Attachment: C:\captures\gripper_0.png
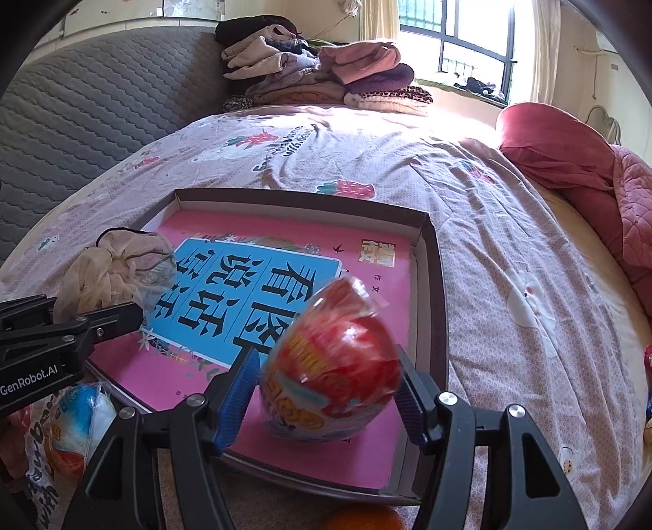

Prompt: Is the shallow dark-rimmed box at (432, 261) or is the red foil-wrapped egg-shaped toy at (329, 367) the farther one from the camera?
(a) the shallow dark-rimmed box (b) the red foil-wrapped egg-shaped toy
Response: a

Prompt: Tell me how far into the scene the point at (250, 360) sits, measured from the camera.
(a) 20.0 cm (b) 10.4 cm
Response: b

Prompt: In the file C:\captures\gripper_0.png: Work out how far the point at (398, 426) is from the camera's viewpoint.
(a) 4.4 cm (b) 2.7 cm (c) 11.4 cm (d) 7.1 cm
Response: c

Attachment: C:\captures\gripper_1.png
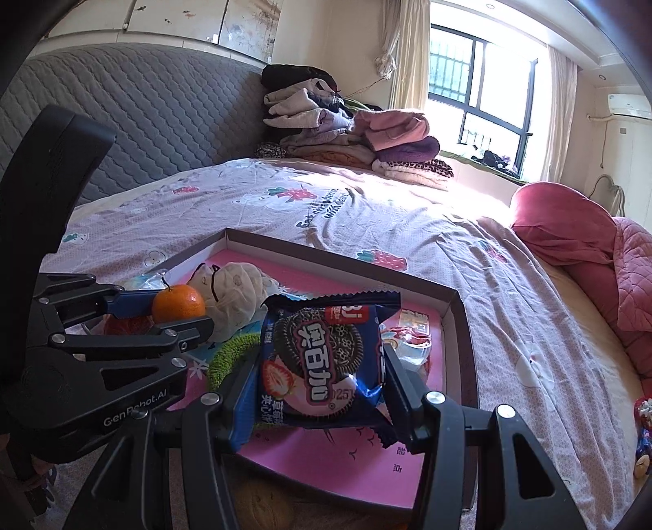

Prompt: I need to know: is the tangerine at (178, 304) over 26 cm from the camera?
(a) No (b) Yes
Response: a

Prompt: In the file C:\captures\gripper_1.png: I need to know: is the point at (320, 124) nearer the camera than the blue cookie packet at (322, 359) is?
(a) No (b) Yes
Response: a

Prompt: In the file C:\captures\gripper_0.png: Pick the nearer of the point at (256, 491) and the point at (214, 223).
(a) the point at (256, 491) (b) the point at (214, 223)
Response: a

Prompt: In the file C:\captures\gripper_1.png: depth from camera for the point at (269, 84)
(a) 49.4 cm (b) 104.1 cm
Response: b

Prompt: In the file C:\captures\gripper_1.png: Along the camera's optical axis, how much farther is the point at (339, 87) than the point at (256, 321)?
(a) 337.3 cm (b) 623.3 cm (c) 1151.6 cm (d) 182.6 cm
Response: d

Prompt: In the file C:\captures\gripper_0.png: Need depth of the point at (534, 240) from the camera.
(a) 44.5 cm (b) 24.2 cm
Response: b

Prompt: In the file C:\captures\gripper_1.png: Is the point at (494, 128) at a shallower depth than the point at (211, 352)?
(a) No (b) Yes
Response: a

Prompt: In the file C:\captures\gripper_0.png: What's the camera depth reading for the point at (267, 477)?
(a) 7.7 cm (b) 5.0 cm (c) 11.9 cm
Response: a

